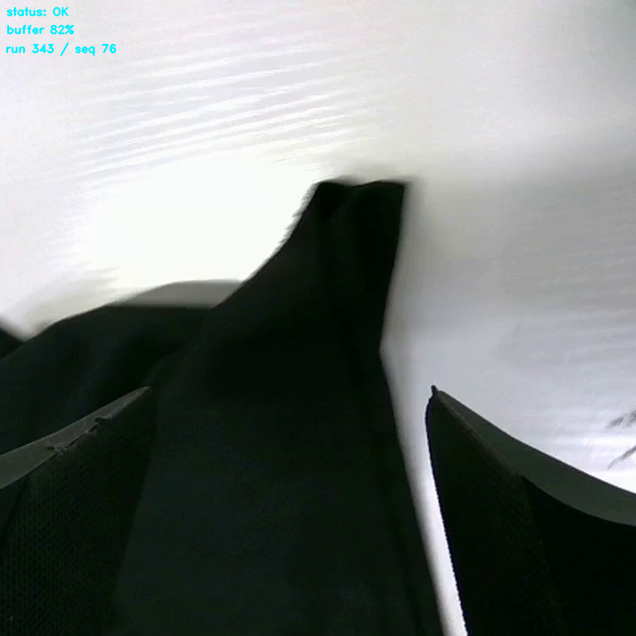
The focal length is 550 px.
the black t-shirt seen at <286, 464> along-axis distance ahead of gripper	1.3 cm
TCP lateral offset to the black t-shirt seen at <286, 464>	left 0.3 cm
